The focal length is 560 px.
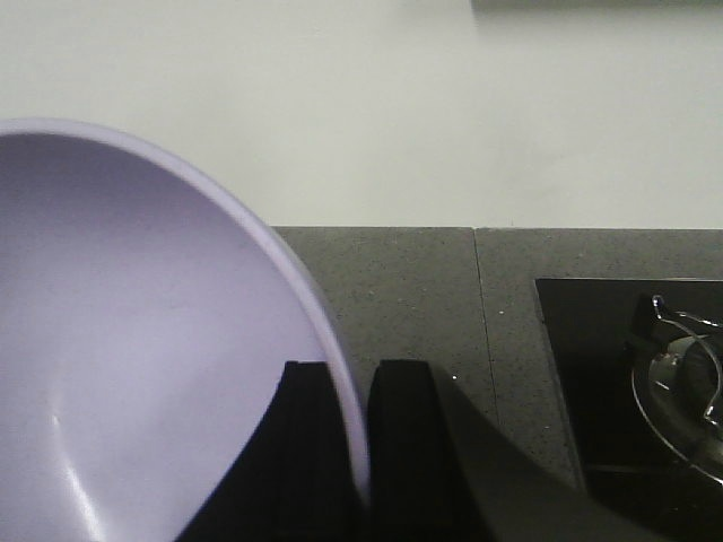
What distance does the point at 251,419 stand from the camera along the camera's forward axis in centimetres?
15.1

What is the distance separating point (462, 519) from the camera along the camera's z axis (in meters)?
0.069

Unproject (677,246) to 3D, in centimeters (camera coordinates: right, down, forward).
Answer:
(37.4, -0.9, 66.9)

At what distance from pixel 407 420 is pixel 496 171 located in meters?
0.614

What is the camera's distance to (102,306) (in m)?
0.159

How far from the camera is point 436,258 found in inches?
26.57

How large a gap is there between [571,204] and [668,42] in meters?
0.202

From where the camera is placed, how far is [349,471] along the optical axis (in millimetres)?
83

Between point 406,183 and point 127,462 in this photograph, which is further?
point 406,183

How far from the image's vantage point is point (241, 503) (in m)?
0.072

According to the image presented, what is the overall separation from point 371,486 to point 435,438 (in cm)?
1.3

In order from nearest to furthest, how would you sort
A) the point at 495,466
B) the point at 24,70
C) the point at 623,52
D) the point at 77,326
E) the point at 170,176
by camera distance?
1. the point at 495,466
2. the point at 170,176
3. the point at 77,326
4. the point at 623,52
5. the point at 24,70

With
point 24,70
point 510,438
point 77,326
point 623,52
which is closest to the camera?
point 77,326

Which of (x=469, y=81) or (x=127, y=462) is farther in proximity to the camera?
(x=469, y=81)

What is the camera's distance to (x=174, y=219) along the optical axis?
13.9 cm

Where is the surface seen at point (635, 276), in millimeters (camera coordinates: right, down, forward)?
(305, 25, 628)

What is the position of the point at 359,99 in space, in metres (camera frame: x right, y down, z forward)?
(-0.002, -0.175, 0.635)

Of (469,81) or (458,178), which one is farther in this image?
(458,178)

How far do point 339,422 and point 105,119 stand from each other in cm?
68.9

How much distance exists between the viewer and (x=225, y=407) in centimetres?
15.5

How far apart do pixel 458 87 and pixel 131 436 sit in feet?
1.770

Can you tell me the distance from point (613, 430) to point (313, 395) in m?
0.447

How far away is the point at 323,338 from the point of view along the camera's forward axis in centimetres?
9.9
